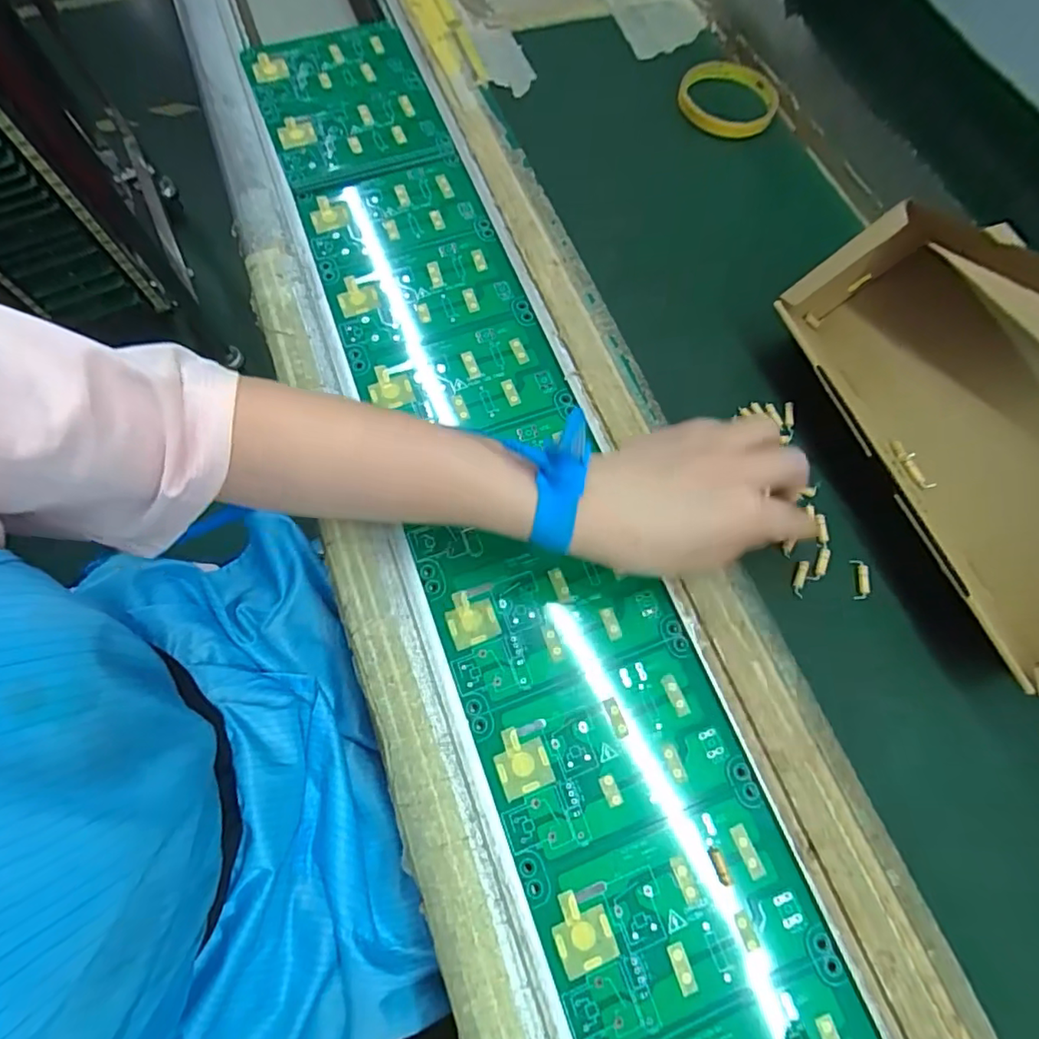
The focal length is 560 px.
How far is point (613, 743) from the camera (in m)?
0.31
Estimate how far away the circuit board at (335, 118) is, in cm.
48.1
